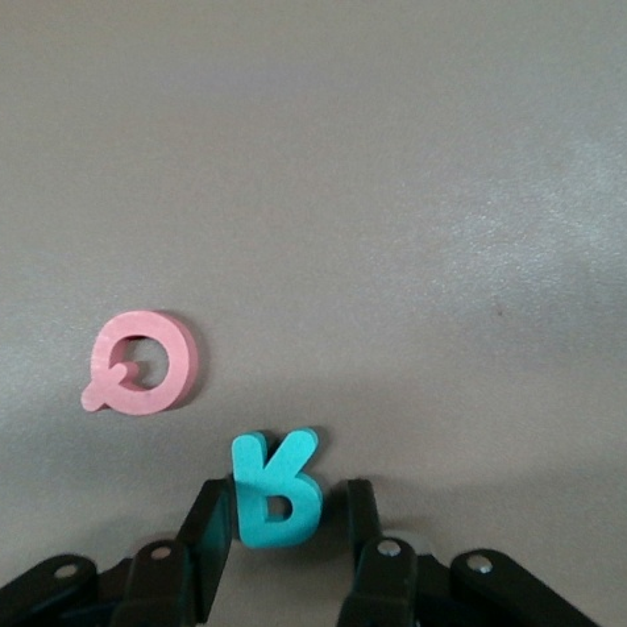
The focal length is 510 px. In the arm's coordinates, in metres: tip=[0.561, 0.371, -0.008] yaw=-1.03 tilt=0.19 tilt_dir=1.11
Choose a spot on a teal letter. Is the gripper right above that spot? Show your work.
Teal letter: at (260, 480)
Spot straight below the gripper: (286, 503)
Offset right in the picture ≈ -0.006 m
Offset up in the picture ≈ 0.011 m
Picture right, in the arm's axes = (cos(yaw), sin(yaw)) = (cos(-1.03), sin(-1.03)) = (0.515, -0.857)
Picture up, in the arm's axes = (-sin(yaw), cos(yaw)) = (0.857, 0.515)
Move = offset right × picture right + offset up × picture up = -0.006 × (0.515, -0.857) + 0.011 × (0.857, 0.515) = (0.006, 0.011) m
New position = tip + move = (0.561, 0.371) + (0.006, 0.011) = (0.567, 0.382) m
Length of the move = √(0.006² + 0.011²) = 0.013 m
Lined up (within 0.02 m)? 0.013 < 0.02, so yes
